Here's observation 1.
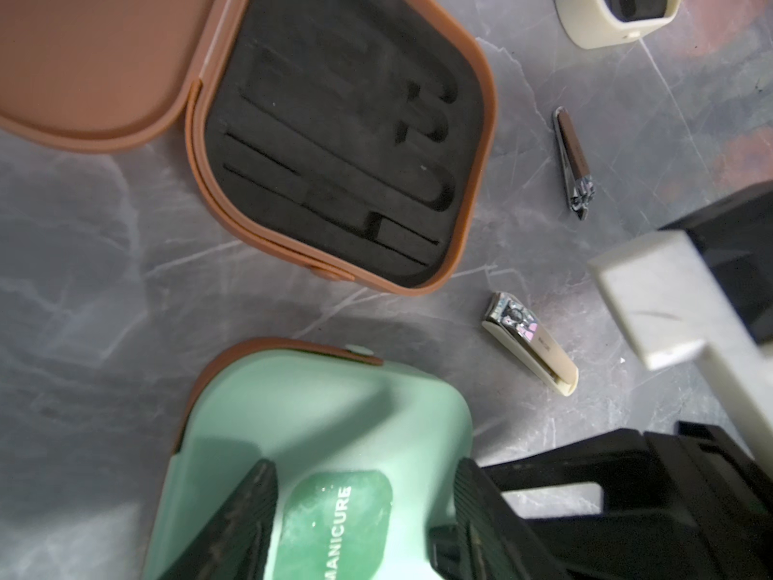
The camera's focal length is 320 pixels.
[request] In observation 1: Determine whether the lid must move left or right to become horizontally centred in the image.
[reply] right
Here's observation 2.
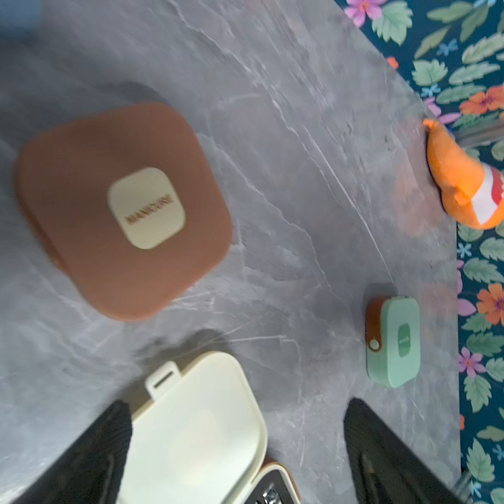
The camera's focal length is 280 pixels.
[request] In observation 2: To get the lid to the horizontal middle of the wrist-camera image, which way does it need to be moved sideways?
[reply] right
